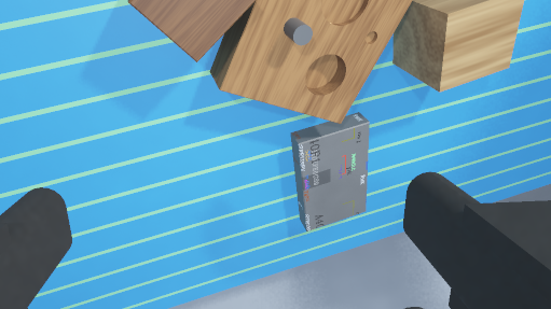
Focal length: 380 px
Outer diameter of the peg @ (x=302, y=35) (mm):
11 mm
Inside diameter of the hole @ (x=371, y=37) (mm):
7 mm
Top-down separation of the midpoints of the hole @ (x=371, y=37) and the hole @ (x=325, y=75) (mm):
33 mm
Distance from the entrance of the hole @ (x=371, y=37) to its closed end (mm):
3 mm
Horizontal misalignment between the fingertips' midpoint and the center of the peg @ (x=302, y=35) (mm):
62 mm
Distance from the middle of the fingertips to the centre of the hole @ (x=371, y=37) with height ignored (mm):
110 mm
